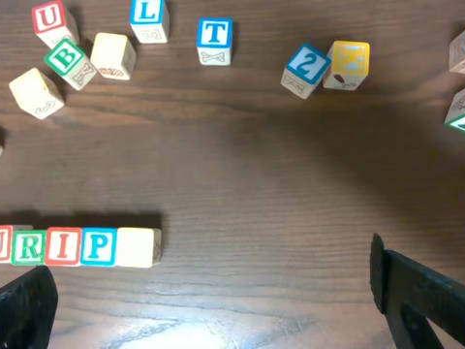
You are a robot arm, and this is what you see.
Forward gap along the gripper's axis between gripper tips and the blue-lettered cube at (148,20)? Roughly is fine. 0.25m
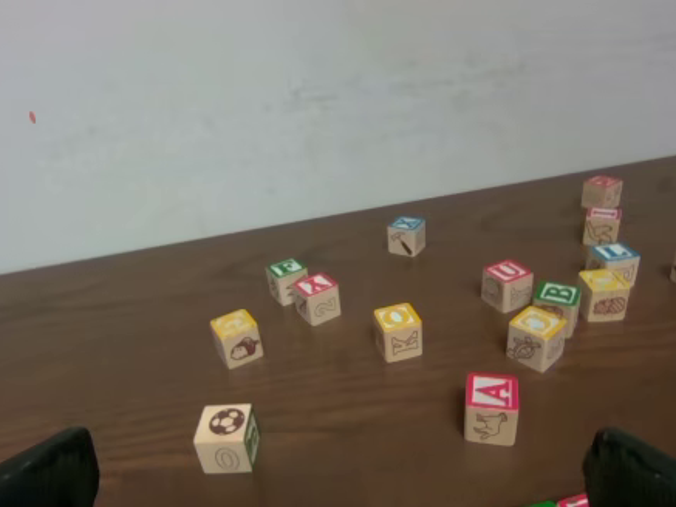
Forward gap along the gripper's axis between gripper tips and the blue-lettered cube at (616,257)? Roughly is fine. 0.32m
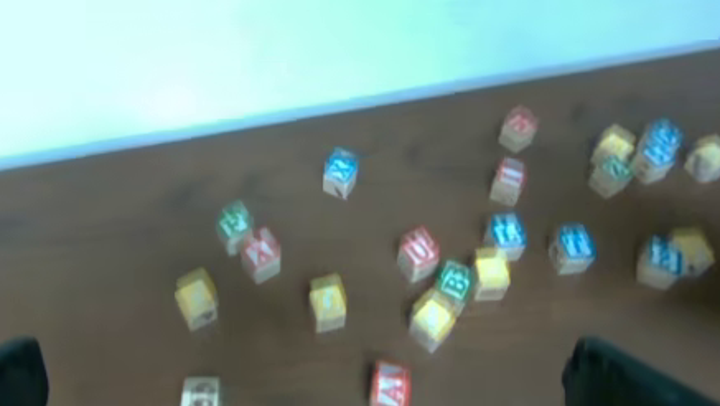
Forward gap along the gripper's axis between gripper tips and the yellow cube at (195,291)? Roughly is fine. 0.34m
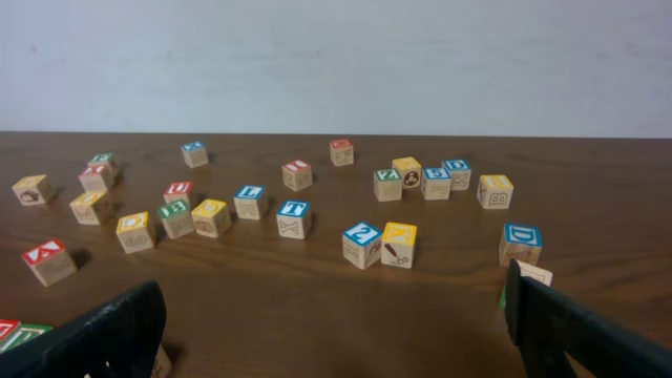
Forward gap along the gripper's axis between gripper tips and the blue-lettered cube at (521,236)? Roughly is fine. 0.20m
